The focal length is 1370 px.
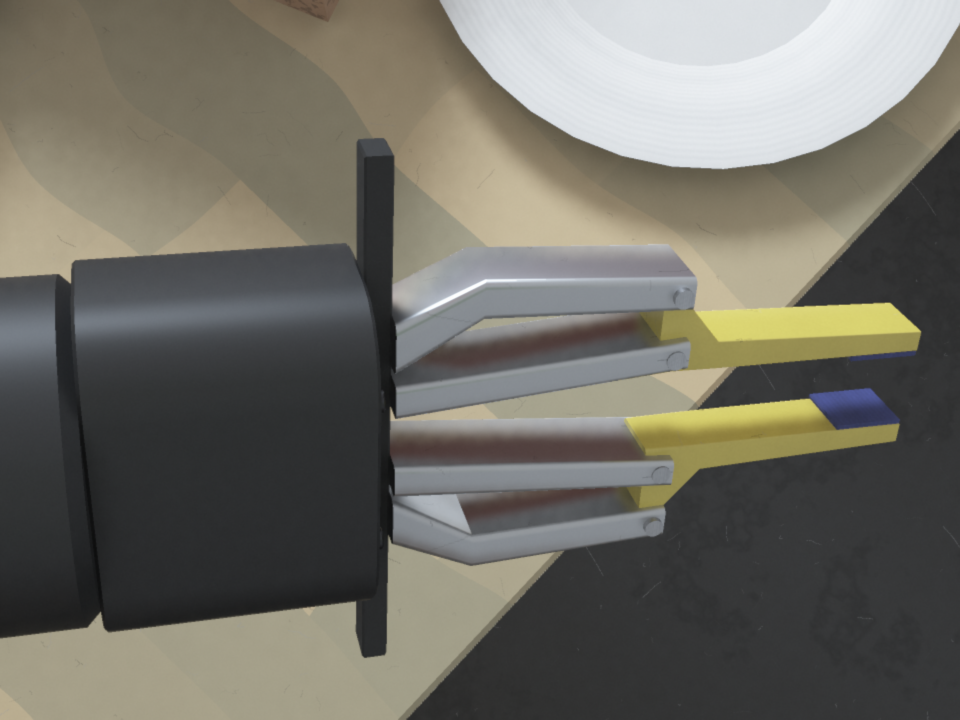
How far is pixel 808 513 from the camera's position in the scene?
3.764 feet

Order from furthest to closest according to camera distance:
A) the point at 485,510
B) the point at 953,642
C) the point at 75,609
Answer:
the point at 953,642 > the point at 485,510 > the point at 75,609

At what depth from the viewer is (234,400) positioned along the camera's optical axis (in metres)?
0.258

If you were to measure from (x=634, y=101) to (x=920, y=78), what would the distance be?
0.374 feet

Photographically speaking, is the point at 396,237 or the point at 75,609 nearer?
the point at 75,609

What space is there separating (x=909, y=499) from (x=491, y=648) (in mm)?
373

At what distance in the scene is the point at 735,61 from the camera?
55.8cm

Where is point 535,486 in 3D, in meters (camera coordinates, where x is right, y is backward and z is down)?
(0.012, -0.305, 0.028)

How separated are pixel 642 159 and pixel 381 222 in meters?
0.283

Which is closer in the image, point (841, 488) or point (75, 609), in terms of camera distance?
point (75, 609)

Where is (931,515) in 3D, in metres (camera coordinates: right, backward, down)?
(0.379, -1.148, 0.131)

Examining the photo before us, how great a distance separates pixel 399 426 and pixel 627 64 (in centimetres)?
29.1

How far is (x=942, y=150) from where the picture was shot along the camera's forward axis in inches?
48.13

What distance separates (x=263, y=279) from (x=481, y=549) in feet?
0.274

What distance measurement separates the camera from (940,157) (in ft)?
4.006

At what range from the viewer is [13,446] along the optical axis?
0.246 meters

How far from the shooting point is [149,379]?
0.254m

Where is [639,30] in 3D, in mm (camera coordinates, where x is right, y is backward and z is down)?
(65, -561, -135)

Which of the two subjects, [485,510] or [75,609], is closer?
[75,609]

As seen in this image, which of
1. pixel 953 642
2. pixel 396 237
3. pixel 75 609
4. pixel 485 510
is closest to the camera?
pixel 75 609

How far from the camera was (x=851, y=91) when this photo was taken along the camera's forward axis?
0.545 m

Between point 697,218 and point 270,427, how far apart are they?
320 millimetres

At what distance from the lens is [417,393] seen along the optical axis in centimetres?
28.5
